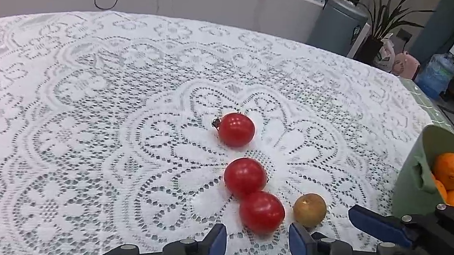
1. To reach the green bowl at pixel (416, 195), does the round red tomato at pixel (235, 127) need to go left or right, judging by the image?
Right
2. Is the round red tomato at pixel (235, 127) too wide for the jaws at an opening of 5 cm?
No
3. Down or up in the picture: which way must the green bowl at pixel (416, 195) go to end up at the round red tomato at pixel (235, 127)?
Up
